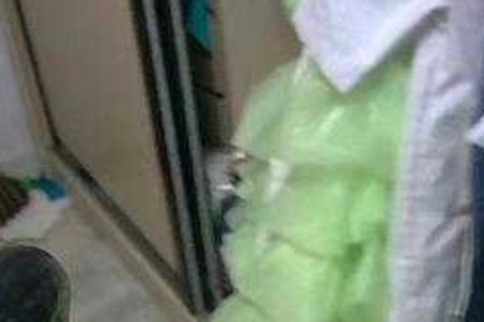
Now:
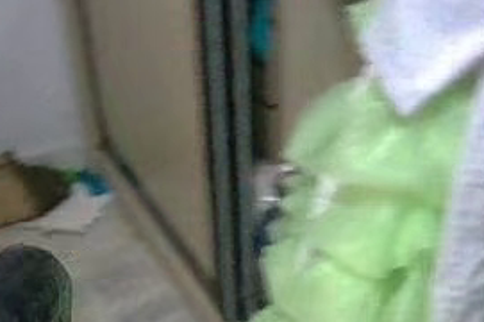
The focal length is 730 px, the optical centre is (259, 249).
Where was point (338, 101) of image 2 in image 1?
[280, 84]
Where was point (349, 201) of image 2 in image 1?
[300, 182]
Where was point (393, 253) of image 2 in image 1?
[348, 229]
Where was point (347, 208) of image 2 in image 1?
[299, 189]
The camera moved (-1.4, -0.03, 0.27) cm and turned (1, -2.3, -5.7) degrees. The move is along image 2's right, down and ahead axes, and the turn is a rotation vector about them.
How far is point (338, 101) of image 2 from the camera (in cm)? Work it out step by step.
Match in image 1: (280, 84)
Lens distortion: small
Without the rotation = (280, 84) rotated by (-1, 2.3, 5.7) degrees = (325, 101)
Disparity in x = 325 - 338 = -13 px
Pixels from centre = 325 - 259 = 66 px
Depth = (focal length × move right - pixels from centre × move ahead) / disparity = (730 × (-1.4) - 66 × 0.27) / (-13) = (-1022 - 17.82) / (-13) = -1039.82 / (-13) = 80.0 cm
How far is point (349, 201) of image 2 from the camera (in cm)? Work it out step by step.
Match in image 1: (300, 182)
Lens distortion: small
Without the rotation = (300, 182) rotated by (-1, 2.3, 5.7) degrees = (335, 200)
Disparity in x = 335 - 349 = -14 px
Pixels from centre = 335 - 259 = 76 px
Depth = (focal length × move right - pixels from centre × move ahead) / disparity = (730 × (-1.4) - 76 × 0.27) / (-14) = (-1022 - 20.52) / (-14) = -1042.52 / (-14) = 74.5 cm
